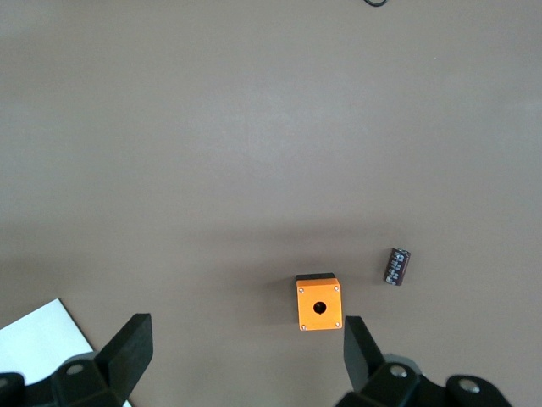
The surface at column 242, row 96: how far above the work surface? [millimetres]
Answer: The surface at column 242, row 96 is 0mm above the work surface.
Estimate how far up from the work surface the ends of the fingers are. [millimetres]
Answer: The fingertips are 434mm off the work surface.
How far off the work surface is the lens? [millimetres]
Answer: The camera is 589mm above the work surface.
